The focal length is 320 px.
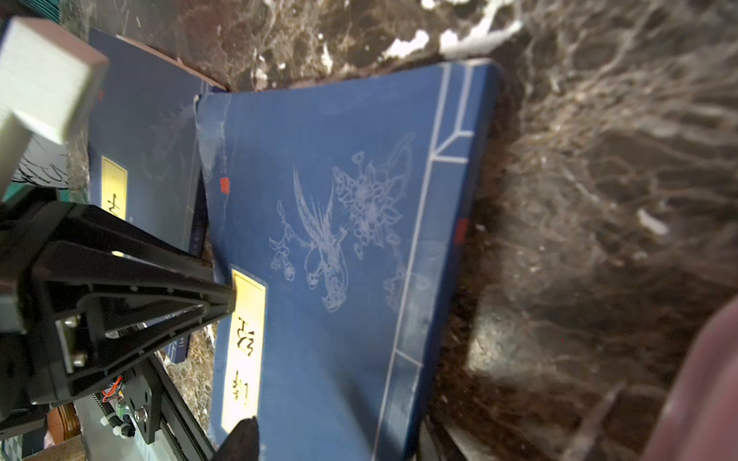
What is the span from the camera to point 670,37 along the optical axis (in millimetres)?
74

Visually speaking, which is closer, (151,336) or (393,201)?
(393,201)

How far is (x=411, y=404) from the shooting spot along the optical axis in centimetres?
9.7

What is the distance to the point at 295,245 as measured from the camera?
126 millimetres

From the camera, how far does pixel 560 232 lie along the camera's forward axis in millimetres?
85

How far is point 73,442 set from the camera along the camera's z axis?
497 millimetres

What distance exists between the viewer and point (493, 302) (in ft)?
0.311

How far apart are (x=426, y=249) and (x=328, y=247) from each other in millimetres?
39

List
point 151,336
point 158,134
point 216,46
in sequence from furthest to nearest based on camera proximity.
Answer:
1. point 158,134
2. point 216,46
3. point 151,336

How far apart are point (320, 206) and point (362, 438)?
7.9 cm

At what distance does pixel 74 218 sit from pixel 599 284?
0.196 metres

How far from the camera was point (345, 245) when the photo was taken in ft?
0.359

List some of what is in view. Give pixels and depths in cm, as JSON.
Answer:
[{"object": "yellow label", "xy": [246, 347], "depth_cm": 15.2}]

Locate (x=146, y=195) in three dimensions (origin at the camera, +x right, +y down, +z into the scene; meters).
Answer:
(-0.157, -0.023, 0.209)

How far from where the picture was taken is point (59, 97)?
9.3 cm

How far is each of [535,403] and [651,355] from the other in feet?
0.092

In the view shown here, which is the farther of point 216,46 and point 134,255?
point 216,46

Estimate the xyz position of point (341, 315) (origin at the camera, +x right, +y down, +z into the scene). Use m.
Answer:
(-0.010, 0.029, 0.113)
